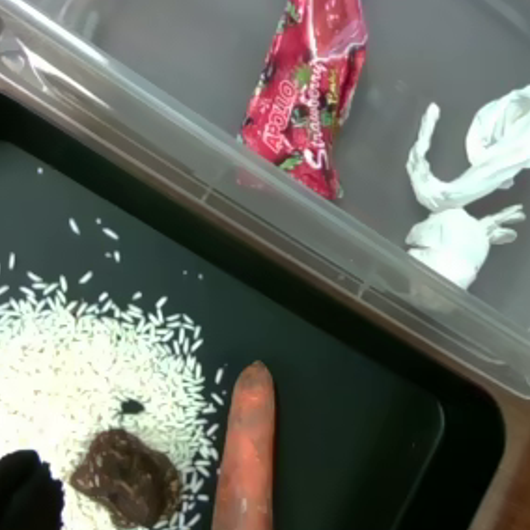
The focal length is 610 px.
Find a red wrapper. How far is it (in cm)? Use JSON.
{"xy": [299, 105], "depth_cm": 27.1}
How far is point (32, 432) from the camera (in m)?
0.24
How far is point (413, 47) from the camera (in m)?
0.30
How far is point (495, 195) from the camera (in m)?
0.32
